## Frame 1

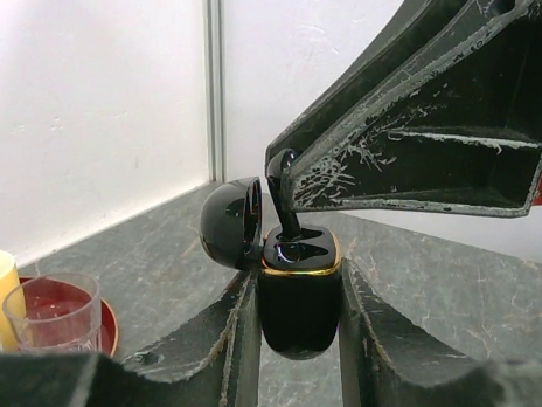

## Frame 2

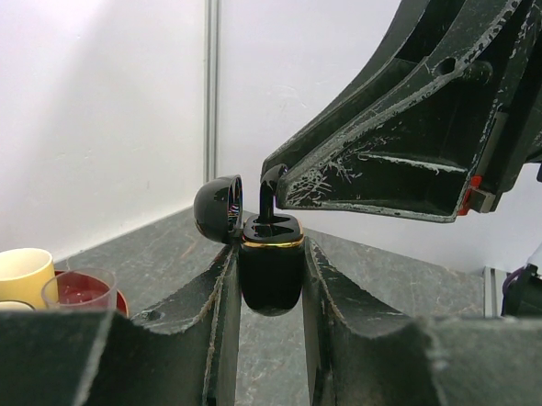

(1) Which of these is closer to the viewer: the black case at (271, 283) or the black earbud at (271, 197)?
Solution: the black case
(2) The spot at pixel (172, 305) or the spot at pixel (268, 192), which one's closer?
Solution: the spot at pixel (172, 305)
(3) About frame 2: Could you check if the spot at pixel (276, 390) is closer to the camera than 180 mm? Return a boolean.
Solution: false
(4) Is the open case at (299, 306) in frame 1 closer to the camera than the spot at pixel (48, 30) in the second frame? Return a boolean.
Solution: true
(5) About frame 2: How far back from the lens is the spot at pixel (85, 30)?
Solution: 646 mm
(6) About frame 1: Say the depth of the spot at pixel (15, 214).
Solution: 688 mm
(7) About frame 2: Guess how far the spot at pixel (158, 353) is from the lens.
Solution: 46 mm
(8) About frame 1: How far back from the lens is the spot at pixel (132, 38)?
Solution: 791 mm
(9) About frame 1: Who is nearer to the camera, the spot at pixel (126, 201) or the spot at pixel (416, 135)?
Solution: the spot at pixel (416, 135)
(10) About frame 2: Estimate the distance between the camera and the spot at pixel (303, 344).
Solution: 507 mm
